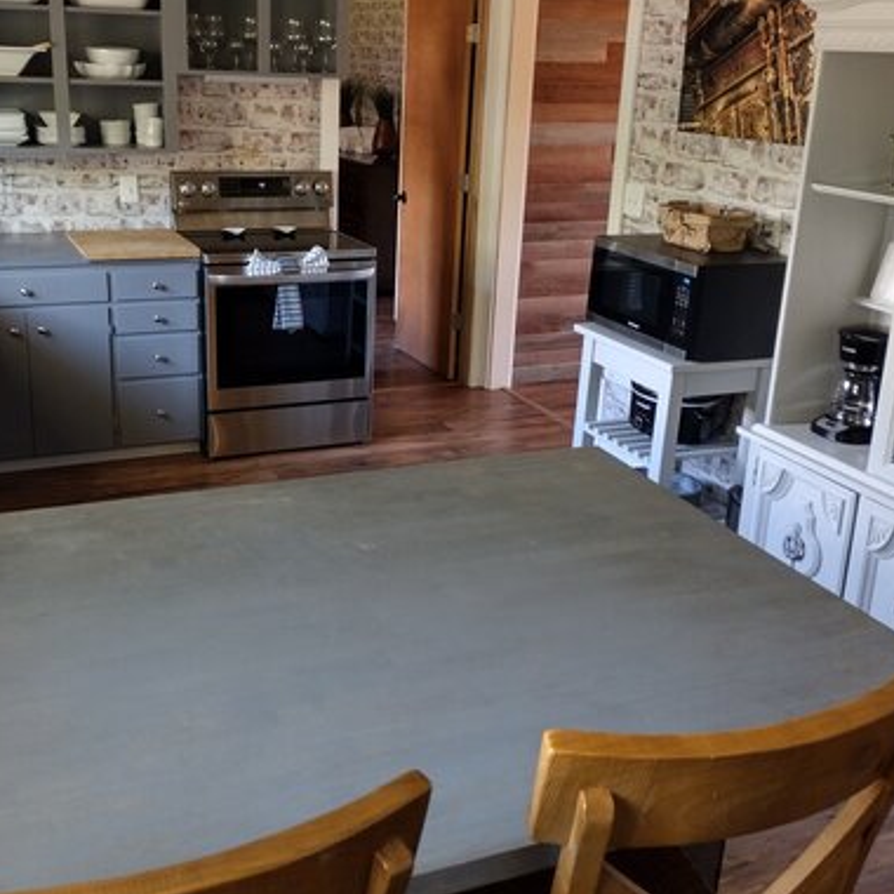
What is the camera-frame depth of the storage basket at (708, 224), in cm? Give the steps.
Opposite edges: (659, 217), (754, 230)
True span parallel to the image plane: about 33.1 cm
Span in the image = sqrt((754 - 659)^2 + (230 - 217)^2) = 96 px
Focal length: about 1170 px
Distance = focal length * true span / span in the image = 1170 * 33.1 / 96 = 403.4 cm
